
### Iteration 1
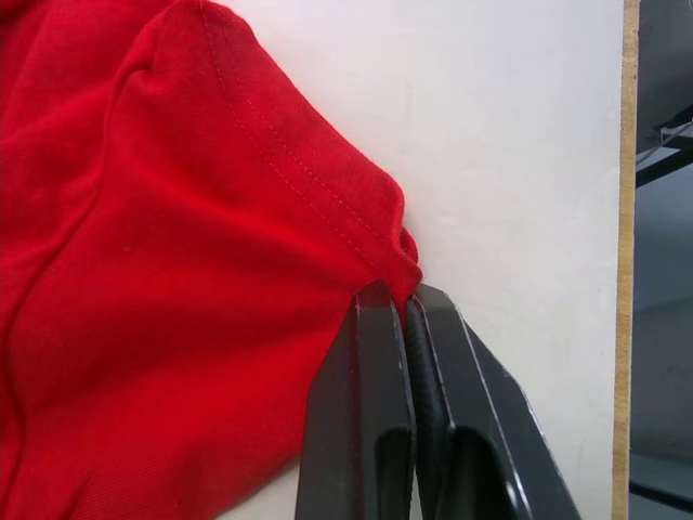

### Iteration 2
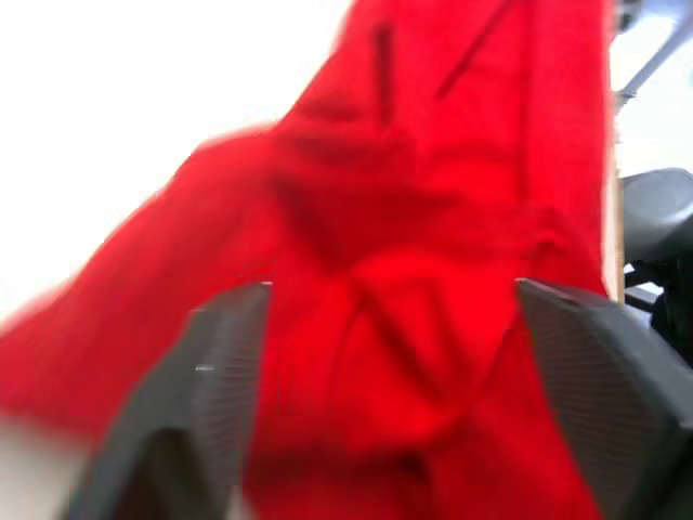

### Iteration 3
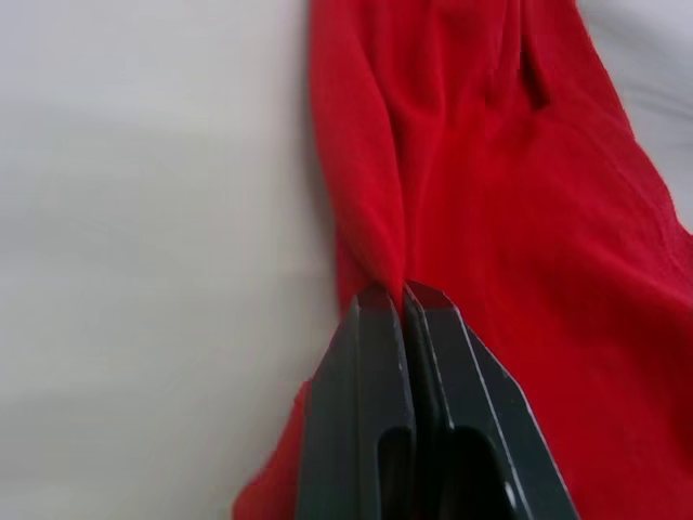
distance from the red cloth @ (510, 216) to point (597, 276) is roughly 3cm
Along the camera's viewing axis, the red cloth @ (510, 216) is 13cm out.
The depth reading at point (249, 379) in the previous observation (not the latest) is 8cm.
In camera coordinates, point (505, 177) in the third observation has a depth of 14cm.
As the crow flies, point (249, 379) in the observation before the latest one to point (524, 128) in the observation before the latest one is 17cm.
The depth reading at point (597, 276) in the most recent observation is 12cm.
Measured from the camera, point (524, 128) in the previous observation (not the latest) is 19cm away.
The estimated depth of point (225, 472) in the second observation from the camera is 7cm.
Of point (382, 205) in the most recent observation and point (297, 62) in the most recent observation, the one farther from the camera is point (297, 62) in the most recent observation.
